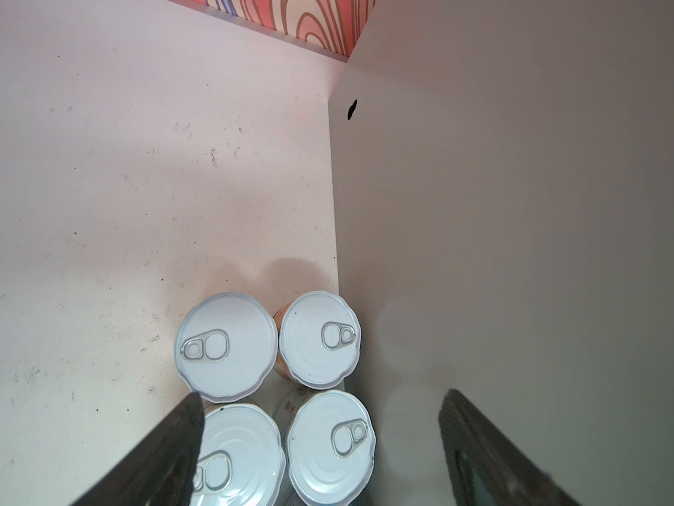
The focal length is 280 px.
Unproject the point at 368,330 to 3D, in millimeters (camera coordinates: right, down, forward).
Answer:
(28, 68, 269)

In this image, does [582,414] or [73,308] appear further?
[73,308]

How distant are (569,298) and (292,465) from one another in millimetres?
199

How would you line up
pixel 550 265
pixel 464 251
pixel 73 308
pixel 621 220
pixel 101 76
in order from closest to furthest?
1. pixel 621 220
2. pixel 550 265
3. pixel 464 251
4. pixel 73 308
5. pixel 101 76

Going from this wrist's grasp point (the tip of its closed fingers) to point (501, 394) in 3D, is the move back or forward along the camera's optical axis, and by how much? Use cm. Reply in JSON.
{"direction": "forward", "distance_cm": 6.0}

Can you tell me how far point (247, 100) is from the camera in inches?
13.88

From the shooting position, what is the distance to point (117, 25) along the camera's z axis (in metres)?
0.309

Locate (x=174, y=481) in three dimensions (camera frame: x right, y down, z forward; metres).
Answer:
(-0.046, 0.060, 0.078)

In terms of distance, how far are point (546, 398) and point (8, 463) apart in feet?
1.109

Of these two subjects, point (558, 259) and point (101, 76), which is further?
point (101, 76)

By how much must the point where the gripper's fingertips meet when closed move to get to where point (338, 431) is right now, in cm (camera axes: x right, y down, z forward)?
(0.6, 8.2, 13.2)

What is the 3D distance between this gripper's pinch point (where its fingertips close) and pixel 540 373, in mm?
111

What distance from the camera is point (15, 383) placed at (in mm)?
198

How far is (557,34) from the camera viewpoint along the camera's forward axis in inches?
5.54

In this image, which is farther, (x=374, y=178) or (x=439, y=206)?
(x=374, y=178)

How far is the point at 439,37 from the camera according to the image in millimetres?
210

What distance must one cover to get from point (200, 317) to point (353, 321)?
0.128 metres

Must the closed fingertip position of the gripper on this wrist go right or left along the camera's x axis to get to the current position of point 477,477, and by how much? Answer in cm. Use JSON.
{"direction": "right", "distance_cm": 4.4}

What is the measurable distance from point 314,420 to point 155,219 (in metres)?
0.227

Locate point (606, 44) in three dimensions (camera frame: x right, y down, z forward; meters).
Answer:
(0.112, -0.081, 0.124)

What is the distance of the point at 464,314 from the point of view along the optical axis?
177 millimetres

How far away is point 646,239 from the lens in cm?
11.1

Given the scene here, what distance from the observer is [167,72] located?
1.043ft

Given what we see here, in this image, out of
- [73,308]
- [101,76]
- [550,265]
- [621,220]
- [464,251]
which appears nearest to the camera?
[621,220]

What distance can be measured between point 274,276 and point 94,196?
0.183 meters

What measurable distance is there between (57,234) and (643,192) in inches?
14.92

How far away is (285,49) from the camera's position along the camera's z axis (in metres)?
0.404
